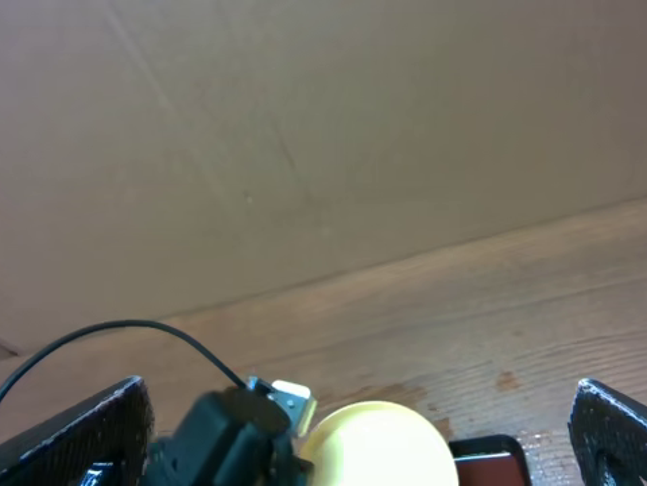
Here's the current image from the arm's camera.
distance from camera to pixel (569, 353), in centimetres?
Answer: Somewhere near 61.5 centimetres.
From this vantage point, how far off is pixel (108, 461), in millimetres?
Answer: 85 millimetres, roughly.
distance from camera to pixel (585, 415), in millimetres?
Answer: Around 85 millimetres.
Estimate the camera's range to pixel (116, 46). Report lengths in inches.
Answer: Roughly 23.9 inches.
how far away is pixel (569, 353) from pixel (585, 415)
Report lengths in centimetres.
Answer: Estimated: 62.6 centimetres.
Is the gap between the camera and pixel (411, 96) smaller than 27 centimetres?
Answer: No.
